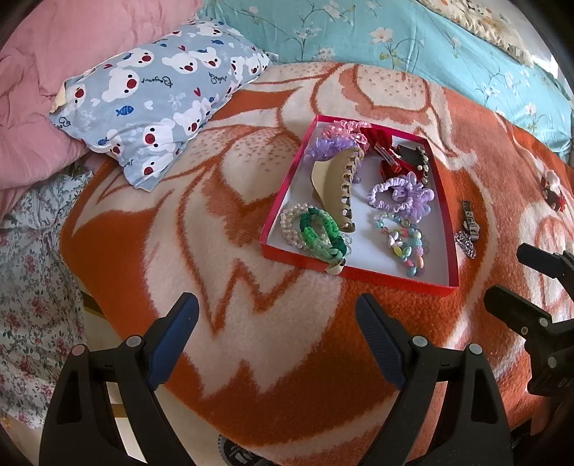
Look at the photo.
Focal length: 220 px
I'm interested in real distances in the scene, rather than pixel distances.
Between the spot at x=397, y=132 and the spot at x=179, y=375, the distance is 19.6 in.
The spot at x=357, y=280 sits 8.1 in from the camera.
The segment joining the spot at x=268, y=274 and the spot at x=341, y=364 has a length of 4.4 in.
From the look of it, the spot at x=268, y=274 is 8.5 in from the camera.
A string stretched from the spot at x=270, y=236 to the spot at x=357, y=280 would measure 4.0 in.
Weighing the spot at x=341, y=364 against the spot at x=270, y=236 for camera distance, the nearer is the spot at x=341, y=364.
